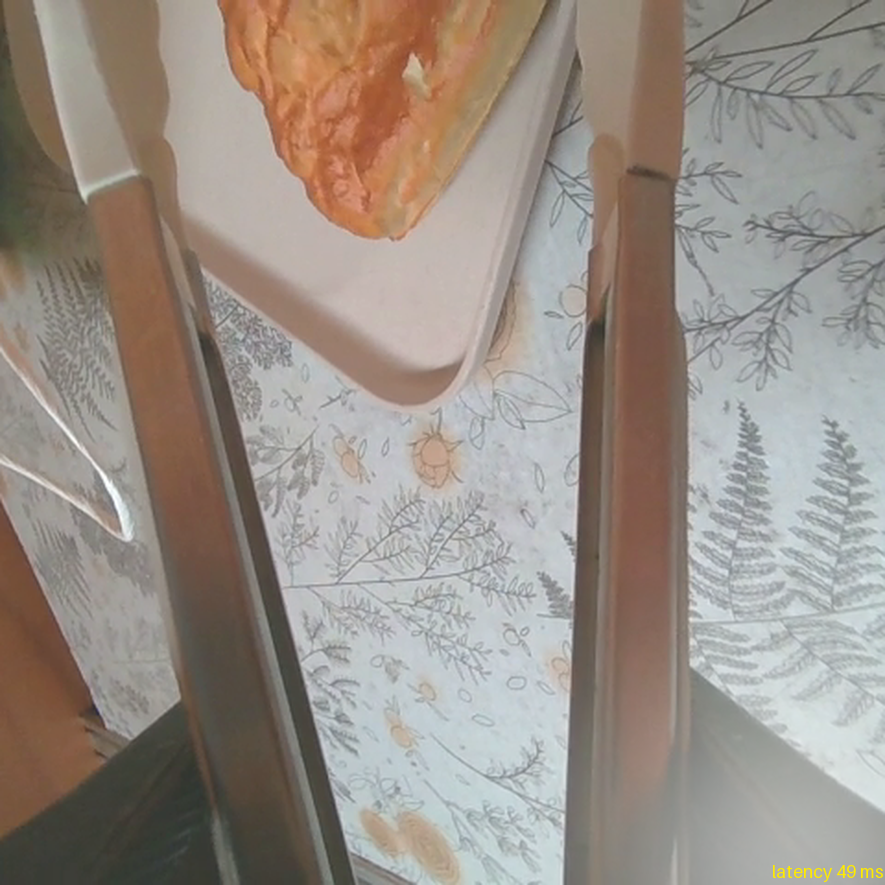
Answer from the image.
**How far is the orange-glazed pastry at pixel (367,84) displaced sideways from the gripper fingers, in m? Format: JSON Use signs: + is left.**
{"left_m": 0.017}

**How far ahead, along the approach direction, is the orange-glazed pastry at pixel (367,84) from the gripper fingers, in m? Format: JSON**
{"result_m": 0.102}

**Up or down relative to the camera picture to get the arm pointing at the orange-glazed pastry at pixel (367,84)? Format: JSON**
{"result": "up"}

